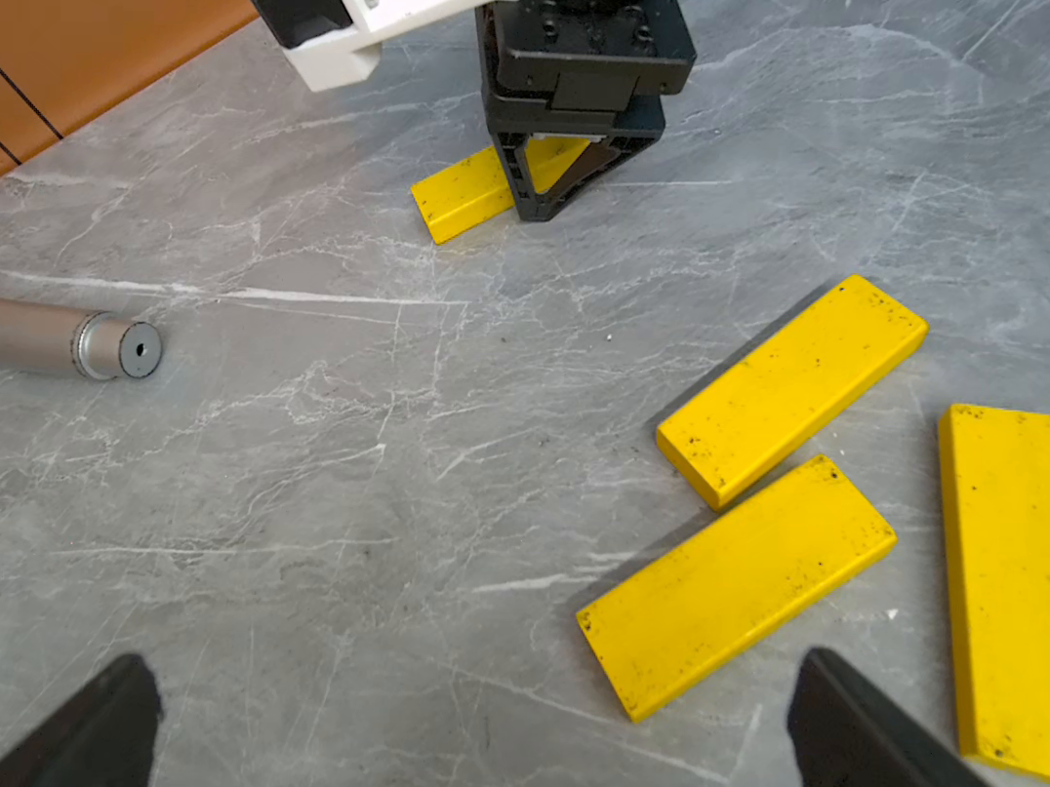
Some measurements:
Between the bright yellow rectangular block at (767, 405) and the skewed yellow block at (462, 193), which is at greater depth?
Answer:
The skewed yellow block
How long is the bright yellow rectangular block at (767, 405) in actual size? No need to be exact. Say it as you would aloud.
Answer:
Four inches
